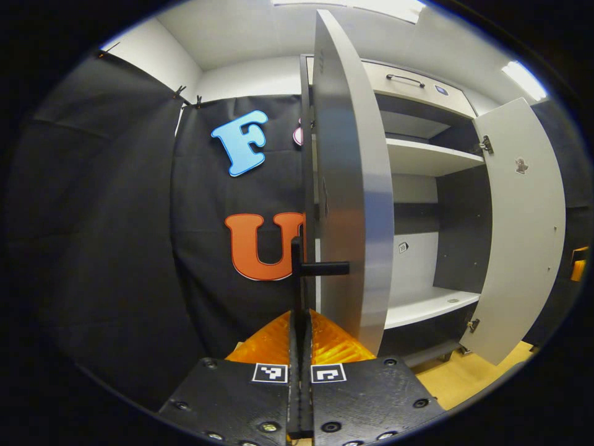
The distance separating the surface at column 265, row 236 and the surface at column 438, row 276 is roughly 675 millimeters.
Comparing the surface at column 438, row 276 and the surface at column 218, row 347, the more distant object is the surface at column 218, row 347.
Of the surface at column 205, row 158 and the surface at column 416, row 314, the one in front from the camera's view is the surface at column 416, row 314.
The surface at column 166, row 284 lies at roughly 585 millimeters from the camera.
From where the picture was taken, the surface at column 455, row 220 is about 484 millimeters away.
